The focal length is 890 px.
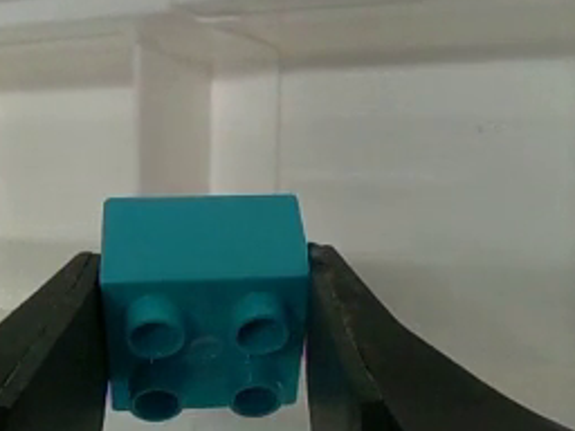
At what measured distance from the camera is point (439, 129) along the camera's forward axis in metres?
0.232

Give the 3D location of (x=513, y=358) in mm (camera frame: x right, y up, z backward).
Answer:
(56, -35, -228)

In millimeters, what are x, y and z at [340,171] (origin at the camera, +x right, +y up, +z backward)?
(14, 12, -244)

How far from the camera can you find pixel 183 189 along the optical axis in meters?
0.244

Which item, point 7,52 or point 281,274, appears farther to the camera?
point 7,52

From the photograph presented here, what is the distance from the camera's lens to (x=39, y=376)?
0.093 meters

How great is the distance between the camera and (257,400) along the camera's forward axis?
0.478 ft

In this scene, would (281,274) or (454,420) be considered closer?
(454,420)

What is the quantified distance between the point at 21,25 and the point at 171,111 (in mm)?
45

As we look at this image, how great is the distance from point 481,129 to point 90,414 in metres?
0.138

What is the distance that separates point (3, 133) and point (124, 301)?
7.08 inches

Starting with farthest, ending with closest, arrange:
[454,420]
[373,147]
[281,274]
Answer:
[373,147] > [281,274] > [454,420]

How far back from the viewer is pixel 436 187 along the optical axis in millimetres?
233

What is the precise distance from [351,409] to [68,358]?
3.9 centimetres

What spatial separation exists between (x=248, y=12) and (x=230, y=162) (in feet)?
0.210

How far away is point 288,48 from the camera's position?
0.234 metres

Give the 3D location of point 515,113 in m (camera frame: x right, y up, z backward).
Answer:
(0.057, 0.026, -0.224)

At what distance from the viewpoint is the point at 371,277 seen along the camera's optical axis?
24.1cm

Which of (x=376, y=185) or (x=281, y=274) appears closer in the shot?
(x=281, y=274)

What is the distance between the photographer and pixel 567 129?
21.9 centimetres

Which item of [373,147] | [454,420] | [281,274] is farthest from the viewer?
[373,147]

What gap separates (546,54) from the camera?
219 millimetres

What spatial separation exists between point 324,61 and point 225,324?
0.124 m
